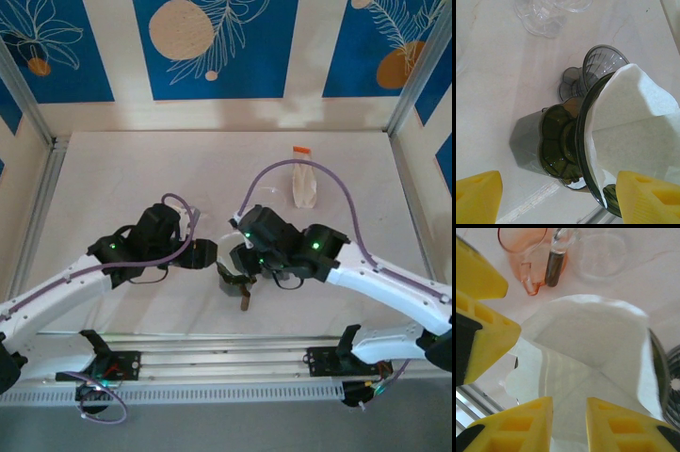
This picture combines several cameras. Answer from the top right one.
What about the coffee filter seen at column 635, row 126, within 2 inches of the jaw tips? Yes or no?
no
distance left right from fingers to the dripper seen at column 561, row 140 (inches)?
Best guess: 0.1 inches right.
Does the TCP fall short of the dripper seen at column 561, row 140 after 2 inches along its heading? Yes or no?
yes
